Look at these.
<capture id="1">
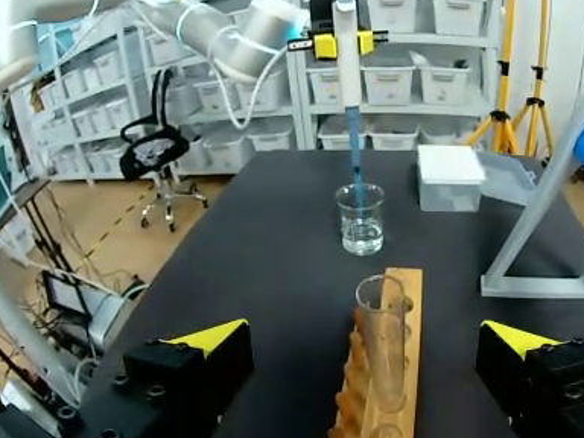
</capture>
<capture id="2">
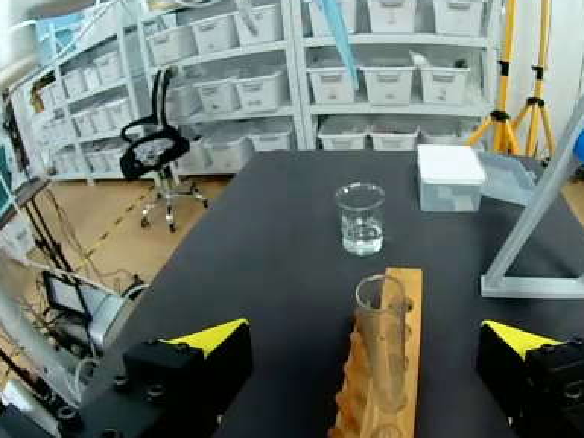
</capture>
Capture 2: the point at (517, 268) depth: 34.9 centimetres
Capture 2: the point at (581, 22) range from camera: 121.4 centimetres
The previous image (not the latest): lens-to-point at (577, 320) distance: 25.4 centimetres
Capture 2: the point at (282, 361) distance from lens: 32.9 centimetres
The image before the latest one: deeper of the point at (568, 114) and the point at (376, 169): the point at (568, 114)
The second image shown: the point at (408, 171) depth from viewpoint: 61.2 centimetres
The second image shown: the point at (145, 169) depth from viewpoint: 175.1 centimetres
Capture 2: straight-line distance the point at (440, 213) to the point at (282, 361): 33.8 centimetres
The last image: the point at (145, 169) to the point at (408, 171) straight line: 160.4 centimetres
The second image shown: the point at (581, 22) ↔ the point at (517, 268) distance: 236.5 centimetres
